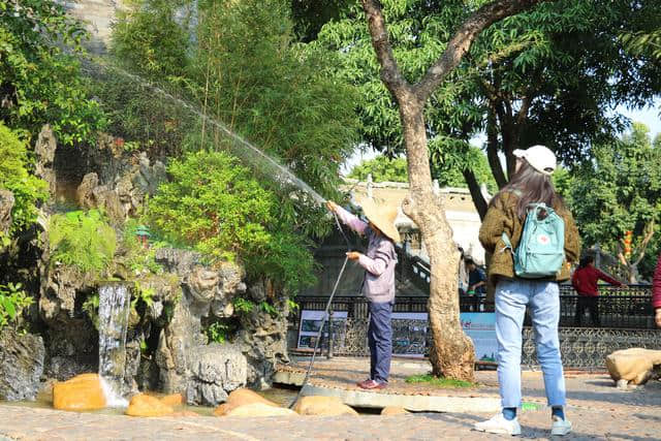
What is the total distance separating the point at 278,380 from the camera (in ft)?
50.2

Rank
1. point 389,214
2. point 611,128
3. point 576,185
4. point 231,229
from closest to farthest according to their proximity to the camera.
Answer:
point 389,214 → point 231,229 → point 611,128 → point 576,185

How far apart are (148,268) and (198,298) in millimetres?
914

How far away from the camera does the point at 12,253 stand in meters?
14.0

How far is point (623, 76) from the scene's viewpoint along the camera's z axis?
26375 millimetres

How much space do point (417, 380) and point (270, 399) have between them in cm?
240

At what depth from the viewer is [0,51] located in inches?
518

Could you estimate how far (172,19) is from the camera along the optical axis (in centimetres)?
1819

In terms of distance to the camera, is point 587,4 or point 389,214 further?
point 587,4

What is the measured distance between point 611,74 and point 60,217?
55.9 feet

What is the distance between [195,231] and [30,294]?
2.70 metres

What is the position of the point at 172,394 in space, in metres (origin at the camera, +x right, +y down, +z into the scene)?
(-2.34, 2.58, 14.09)

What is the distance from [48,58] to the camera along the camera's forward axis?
14172mm

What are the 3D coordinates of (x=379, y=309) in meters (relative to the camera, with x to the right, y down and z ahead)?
(0.60, 1.08, 11.54)

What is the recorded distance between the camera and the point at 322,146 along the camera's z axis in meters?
16.6

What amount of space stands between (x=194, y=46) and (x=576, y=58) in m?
11.3

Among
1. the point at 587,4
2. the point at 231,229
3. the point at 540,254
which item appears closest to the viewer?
the point at 540,254

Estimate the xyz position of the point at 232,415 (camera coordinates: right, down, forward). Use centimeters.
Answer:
(-95, 190, 921)

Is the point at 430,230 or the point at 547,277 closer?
the point at 547,277

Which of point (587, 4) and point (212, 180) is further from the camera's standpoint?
point (587, 4)

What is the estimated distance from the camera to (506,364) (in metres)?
7.12

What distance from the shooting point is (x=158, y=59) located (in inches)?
695

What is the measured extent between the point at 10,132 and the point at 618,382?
9467mm
